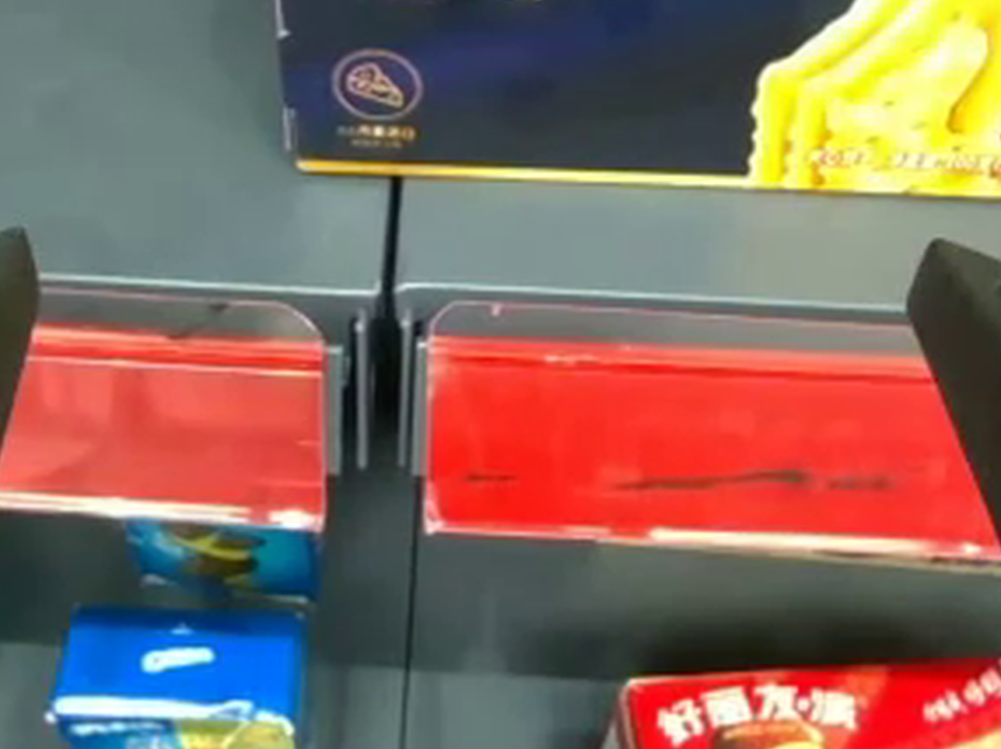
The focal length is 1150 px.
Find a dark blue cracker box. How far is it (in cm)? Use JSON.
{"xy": [176, 708], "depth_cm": 44.5}
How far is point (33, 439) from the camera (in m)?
0.221
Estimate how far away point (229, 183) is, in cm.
23.1
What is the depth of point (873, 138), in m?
0.214
